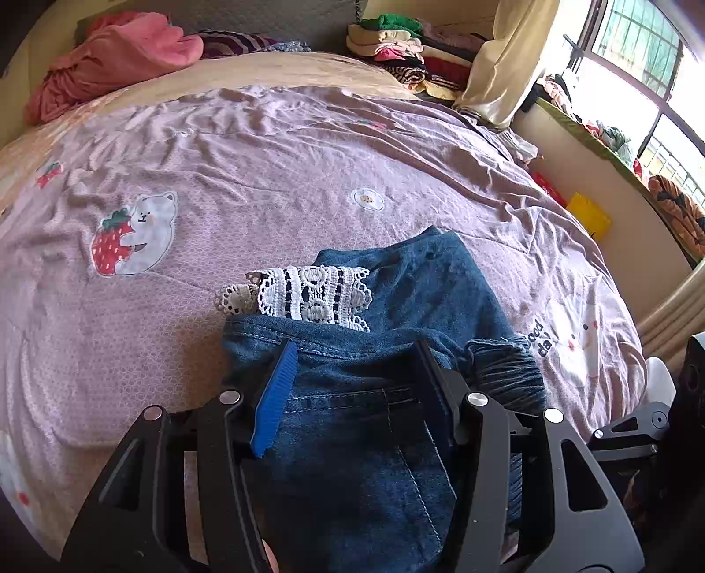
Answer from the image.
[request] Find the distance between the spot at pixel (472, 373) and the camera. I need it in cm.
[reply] 11.8 centimetres
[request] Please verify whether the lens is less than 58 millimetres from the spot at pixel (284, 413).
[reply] No
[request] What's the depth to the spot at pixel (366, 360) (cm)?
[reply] 11.2 centimetres
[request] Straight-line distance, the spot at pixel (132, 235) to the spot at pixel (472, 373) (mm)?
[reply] 259 millimetres
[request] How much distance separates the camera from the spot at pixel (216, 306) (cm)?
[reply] 15.7 centimetres
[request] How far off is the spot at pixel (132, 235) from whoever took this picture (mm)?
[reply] 169 millimetres
